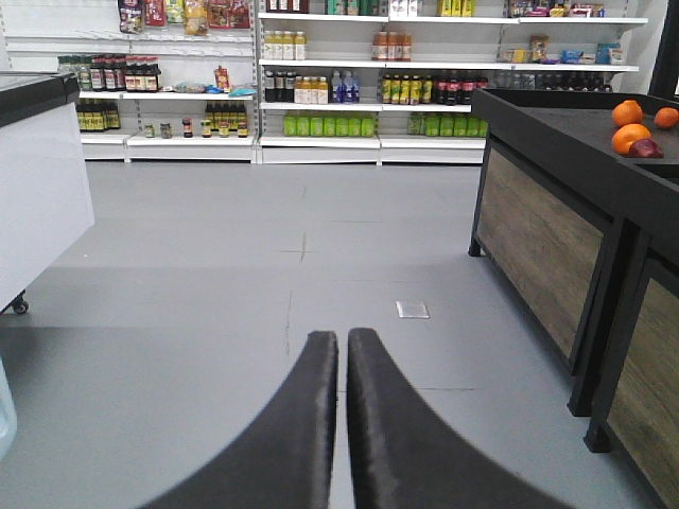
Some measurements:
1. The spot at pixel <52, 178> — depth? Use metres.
The camera is 1.580m from the spot at pixel <52, 178>.
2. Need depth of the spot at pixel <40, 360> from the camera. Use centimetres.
It's about 169.9cm away.
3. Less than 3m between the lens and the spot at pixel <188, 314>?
Yes
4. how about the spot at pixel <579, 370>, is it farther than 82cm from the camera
Yes
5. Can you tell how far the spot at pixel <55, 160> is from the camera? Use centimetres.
About 159.2cm from the camera.
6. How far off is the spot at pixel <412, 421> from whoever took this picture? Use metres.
Its depth is about 0.080m.
